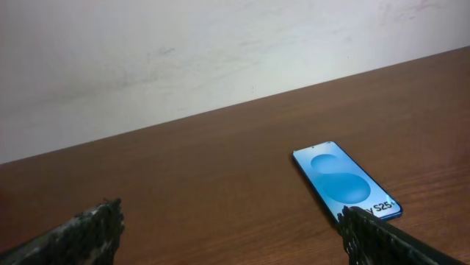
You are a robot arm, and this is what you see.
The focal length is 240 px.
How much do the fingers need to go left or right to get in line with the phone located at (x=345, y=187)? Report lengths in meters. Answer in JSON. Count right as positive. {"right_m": 0.144}
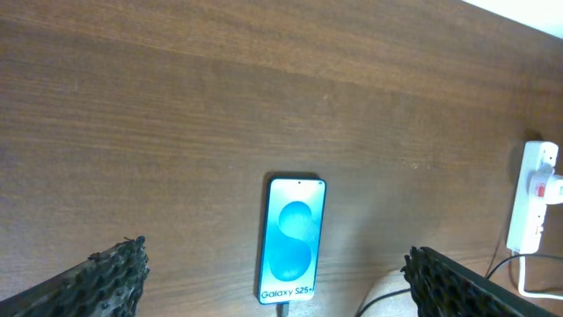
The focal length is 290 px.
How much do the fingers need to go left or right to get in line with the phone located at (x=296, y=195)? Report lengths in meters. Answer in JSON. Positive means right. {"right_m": 0.017}
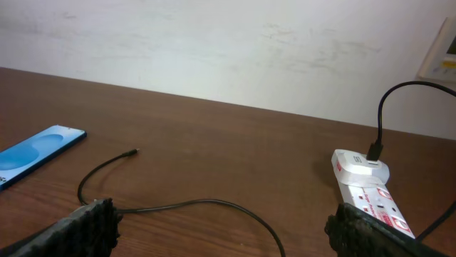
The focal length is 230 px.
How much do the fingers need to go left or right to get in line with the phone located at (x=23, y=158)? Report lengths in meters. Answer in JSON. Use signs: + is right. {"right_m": -0.314}
